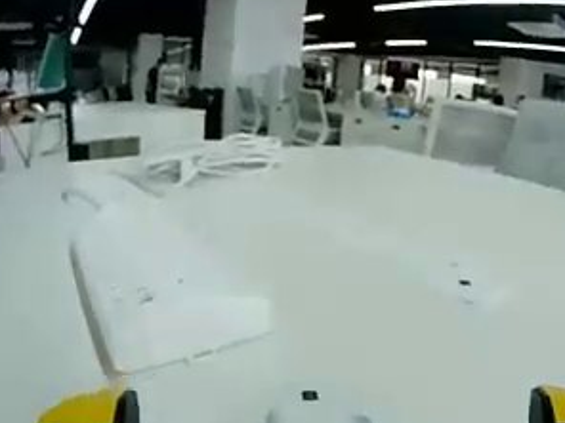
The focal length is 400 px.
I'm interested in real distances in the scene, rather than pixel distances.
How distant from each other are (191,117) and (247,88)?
255.2 cm

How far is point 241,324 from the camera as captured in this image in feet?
0.705

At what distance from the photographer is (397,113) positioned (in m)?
2.930

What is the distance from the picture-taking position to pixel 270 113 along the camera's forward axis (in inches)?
170.53

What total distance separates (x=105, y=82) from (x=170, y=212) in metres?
6.253

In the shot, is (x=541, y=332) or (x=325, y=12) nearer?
(x=541, y=332)

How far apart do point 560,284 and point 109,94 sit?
6.549m

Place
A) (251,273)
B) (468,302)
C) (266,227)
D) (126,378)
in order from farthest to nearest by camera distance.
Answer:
(266,227) → (251,273) → (468,302) → (126,378)

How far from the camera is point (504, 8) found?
3917mm

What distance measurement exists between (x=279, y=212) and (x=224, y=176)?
19.6cm

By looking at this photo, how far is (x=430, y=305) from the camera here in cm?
26.3

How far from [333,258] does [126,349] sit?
200 millimetres

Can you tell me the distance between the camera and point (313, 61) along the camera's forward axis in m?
5.281

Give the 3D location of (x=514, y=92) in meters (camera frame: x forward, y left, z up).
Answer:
(4.182, -2.775, 1.492)

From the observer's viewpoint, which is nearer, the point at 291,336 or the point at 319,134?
the point at 291,336

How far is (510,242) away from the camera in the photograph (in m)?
0.385

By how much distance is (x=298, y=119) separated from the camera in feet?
12.678

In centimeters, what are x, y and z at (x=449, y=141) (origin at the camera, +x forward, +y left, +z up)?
(166.4, -73.3, 31.5)

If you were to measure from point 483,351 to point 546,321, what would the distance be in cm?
7.3

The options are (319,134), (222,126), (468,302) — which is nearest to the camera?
(468,302)

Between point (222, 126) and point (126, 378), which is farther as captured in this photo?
point (222, 126)

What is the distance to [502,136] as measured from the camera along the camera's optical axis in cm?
158.3

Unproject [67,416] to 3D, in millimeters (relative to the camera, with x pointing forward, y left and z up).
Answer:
(84, 57, -52)
